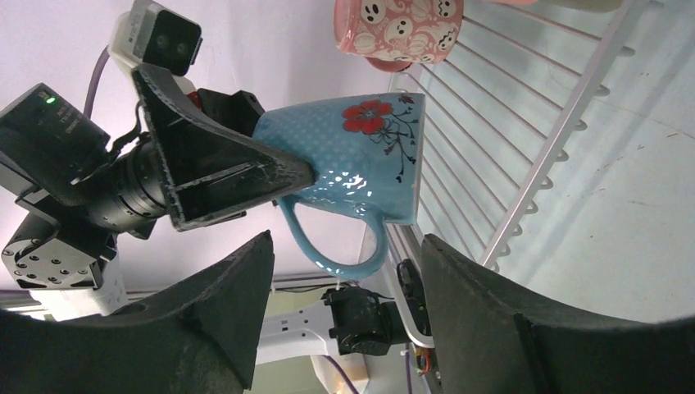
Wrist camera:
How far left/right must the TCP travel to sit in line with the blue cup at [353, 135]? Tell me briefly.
Something like 0.3 centimetres to the right.
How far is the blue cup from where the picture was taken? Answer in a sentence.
I'd estimate 19.1 centimetres.
